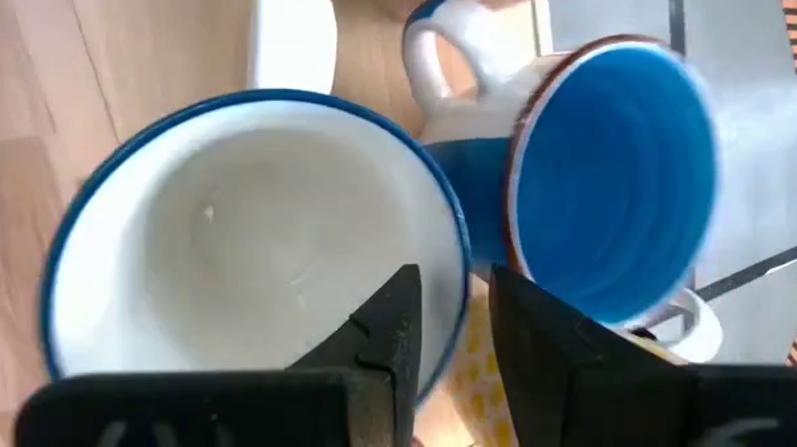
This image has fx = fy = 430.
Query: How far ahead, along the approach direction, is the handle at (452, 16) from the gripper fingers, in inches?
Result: 1.7 in
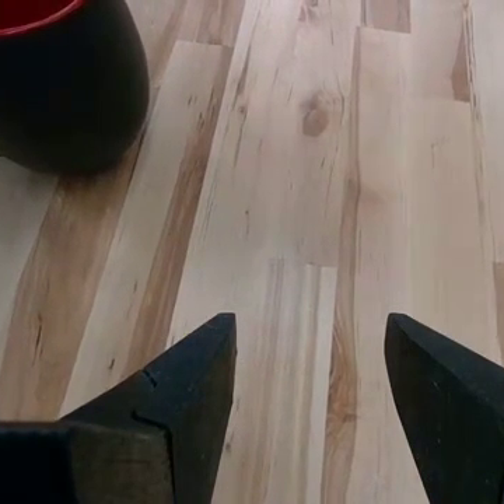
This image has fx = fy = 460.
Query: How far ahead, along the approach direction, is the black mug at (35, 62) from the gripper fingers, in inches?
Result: 4.7 in
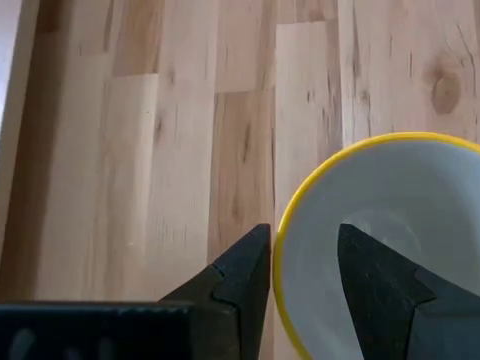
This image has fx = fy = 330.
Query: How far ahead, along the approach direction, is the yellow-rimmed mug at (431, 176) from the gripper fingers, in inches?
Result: 0.2 in
